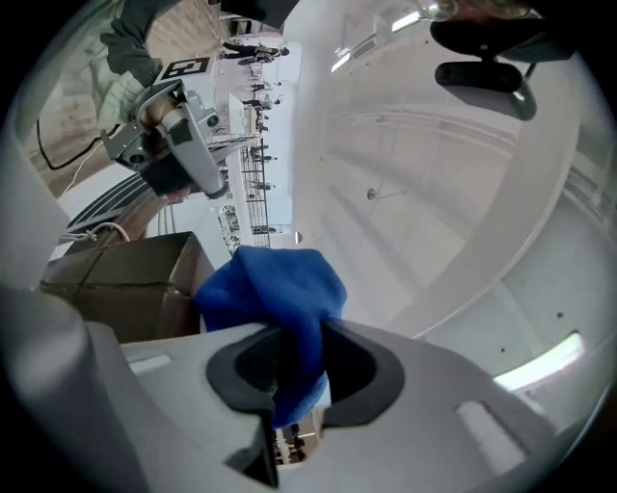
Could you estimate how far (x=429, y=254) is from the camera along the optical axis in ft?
6.31

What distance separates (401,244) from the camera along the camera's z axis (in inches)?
94.68

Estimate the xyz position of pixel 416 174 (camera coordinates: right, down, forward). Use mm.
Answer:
(1703, -1119, 1861)

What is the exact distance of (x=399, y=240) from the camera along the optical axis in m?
2.43

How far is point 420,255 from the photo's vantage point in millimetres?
2070

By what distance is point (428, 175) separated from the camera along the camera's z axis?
1.68 metres

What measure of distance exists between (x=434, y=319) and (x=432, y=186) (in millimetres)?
1990

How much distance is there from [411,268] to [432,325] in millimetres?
1974

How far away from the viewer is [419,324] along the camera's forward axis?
2.332 ft

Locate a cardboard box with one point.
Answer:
(125, 280)

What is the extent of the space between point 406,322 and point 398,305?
2136mm

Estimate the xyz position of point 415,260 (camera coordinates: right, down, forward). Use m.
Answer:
(1.822, 0.264, 2.182)

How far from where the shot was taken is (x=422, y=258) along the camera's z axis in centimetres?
204.1

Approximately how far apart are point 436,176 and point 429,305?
1.97 metres

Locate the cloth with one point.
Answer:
[280,284]

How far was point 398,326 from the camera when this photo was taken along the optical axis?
883 mm
